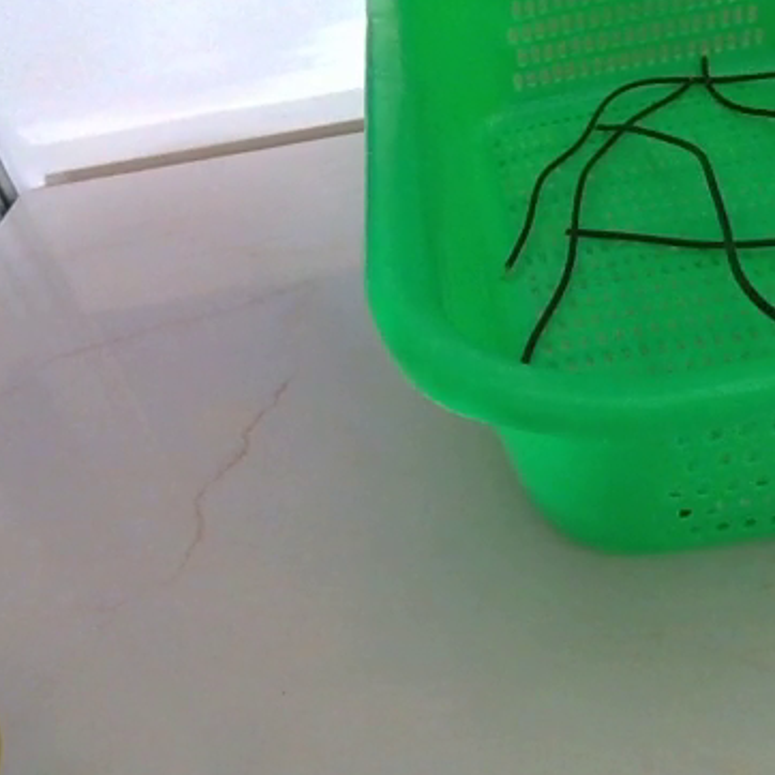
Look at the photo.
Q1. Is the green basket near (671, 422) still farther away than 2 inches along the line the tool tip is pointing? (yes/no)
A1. Yes

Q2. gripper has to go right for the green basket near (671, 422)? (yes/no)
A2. Yes

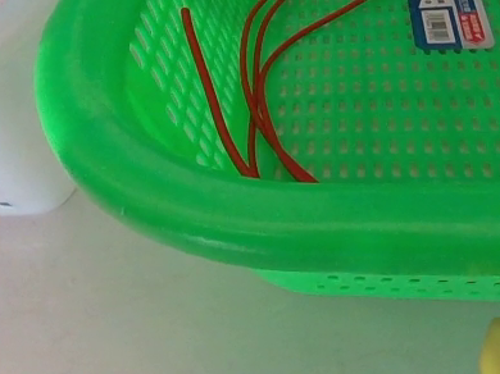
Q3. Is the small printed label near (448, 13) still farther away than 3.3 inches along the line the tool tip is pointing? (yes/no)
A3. Yes

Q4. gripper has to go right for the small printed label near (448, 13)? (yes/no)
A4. Yes

